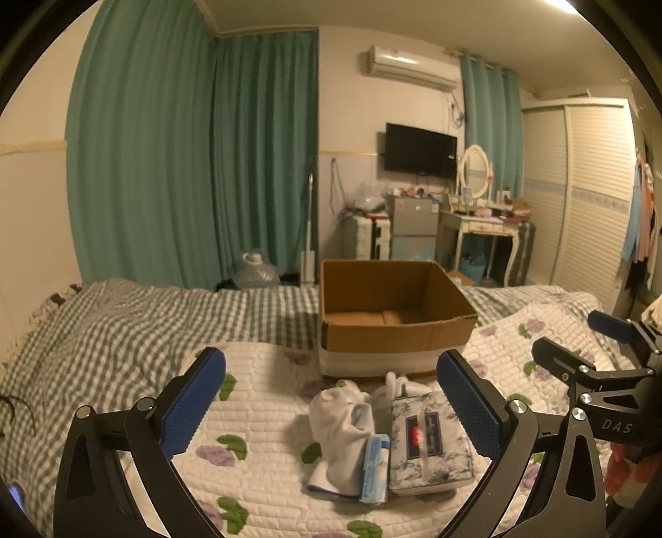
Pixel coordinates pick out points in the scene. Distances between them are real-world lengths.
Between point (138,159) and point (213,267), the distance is one hundred nineteen centimetres.
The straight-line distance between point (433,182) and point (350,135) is eighty-four centimetres.
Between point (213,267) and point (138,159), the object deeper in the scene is point (213,267).
